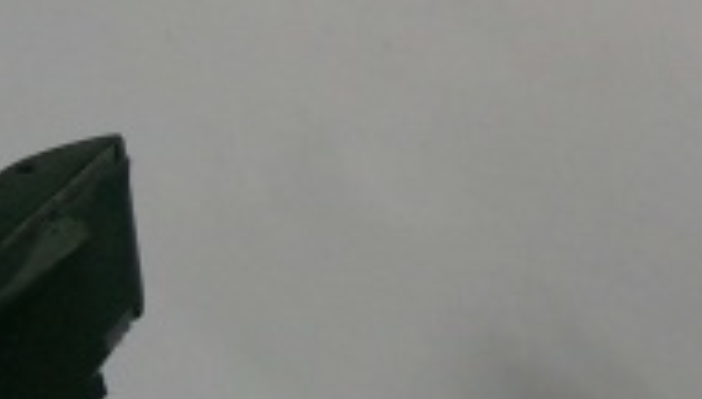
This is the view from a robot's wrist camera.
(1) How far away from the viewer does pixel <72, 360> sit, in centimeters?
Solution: 8.2 centimeters from the camera.
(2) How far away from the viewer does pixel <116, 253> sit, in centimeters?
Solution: 8.9 centimeters from the camera.
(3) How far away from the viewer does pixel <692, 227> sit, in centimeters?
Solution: 17.1 centimeters from the camera.
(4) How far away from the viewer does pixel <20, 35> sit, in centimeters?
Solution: 22.8 centimeters from the camera.
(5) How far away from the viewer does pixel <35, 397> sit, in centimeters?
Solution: 7.7 centimeters from the camera.
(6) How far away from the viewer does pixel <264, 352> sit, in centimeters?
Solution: 17.3 centimeters from the camera.
